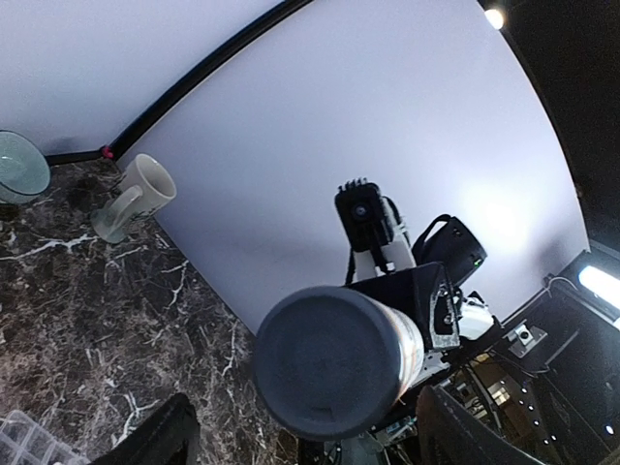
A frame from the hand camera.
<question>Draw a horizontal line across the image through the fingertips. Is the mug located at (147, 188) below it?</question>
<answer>No.</answer>
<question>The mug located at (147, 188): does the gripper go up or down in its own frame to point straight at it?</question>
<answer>Down.</answer>
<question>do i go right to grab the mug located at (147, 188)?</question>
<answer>No.</answer>
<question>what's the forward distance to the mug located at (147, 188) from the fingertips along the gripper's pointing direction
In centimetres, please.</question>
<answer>37.4 cm.</answer>
